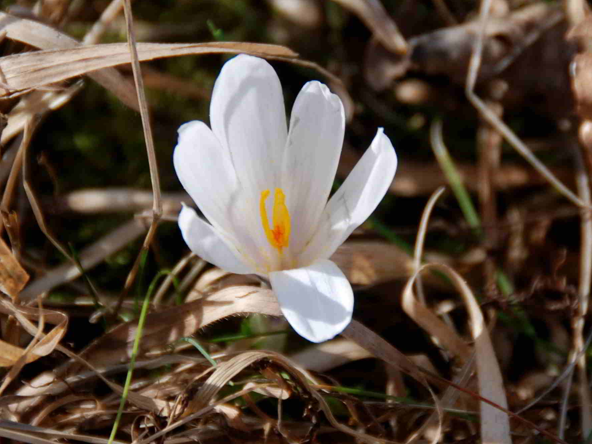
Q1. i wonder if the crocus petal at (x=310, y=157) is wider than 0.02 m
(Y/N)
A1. N

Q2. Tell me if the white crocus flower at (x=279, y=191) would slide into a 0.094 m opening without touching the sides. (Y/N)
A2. Y

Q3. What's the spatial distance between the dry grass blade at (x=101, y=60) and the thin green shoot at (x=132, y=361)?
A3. 0.05 m

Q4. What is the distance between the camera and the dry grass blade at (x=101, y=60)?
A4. 0.21 m

